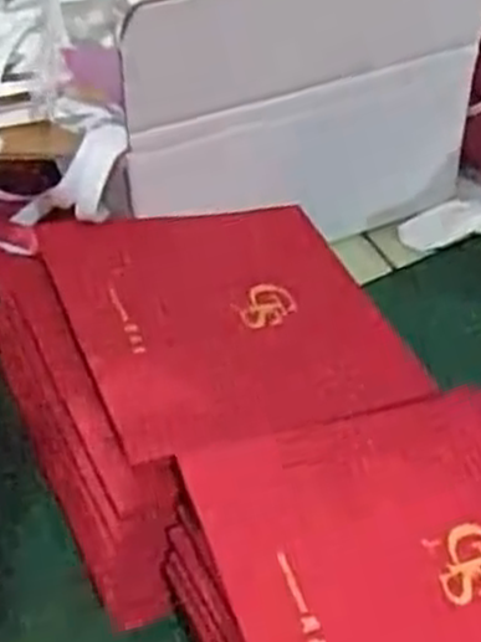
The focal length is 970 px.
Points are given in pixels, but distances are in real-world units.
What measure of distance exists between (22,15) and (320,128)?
0.151m

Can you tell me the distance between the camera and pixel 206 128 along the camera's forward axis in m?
0.450

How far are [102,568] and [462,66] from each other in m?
0.290

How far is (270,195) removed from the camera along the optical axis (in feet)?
1.629

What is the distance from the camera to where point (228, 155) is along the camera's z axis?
469 mm

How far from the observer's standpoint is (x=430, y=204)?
54.6cm

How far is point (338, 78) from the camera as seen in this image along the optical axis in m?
0.455

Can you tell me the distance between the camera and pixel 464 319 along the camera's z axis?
0.530 metres

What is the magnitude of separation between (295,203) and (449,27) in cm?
11.9

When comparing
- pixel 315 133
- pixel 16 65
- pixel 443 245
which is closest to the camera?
pixel 16 65

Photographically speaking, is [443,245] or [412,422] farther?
[443,245]

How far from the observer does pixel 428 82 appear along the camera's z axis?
0.477 meters

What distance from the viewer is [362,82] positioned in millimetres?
462

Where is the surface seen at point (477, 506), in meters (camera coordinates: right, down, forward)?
(0.090, 0.070, 0.374)

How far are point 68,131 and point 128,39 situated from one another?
0.055 m

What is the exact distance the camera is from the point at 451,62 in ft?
1.548

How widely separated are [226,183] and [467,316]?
155 millimetres

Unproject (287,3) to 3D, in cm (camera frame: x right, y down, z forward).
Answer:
(2.0, -13.7, 40.9)

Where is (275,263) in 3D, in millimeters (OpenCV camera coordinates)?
(17, -28, 469)

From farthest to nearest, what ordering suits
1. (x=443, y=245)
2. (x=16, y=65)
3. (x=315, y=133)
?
(x=443, y=245) > (x=315, y=133) > (x=16, y=65)

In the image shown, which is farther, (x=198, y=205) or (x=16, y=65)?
(x=198, y=205)

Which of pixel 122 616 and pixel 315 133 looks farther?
pixel 315 133
